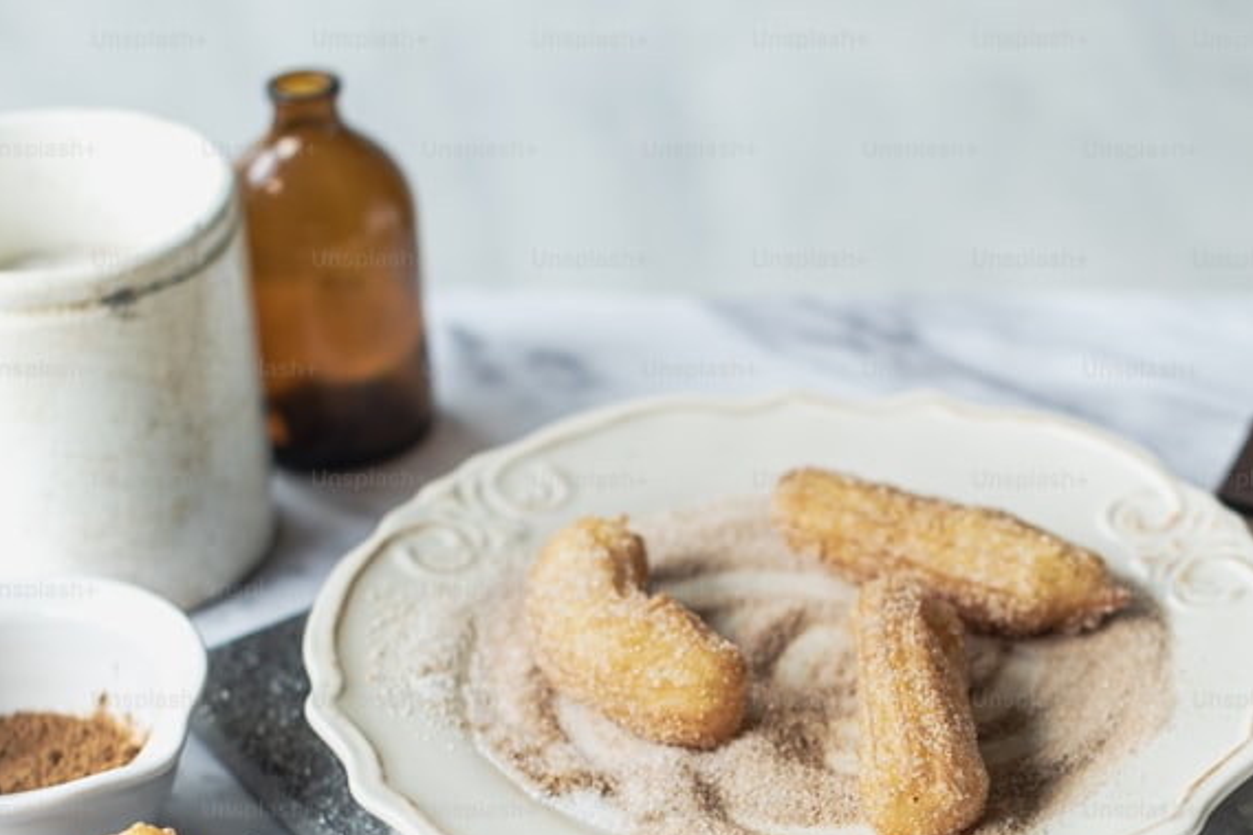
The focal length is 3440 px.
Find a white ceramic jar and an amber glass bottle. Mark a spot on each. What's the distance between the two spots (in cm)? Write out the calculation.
White ceramic jar: pixel (62, 353), depth: about 96.7 cm
Amber glass bottle: pixel (331, 283), depth: about 106.4 cm
Offset across the image: about 6.7 cm
Depth offset = 106.4 - 96.7 = 9.7 cm
Straight-line distance = sqrt(offset across the image^2 + depth offset^2) = sqrt(6.7^2 + 9.7^2) = 11.8 cm
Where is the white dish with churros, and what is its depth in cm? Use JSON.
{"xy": [763, 589], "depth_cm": 100.3}
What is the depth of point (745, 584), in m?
1.005
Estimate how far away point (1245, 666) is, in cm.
95.2
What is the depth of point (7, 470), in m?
0.984
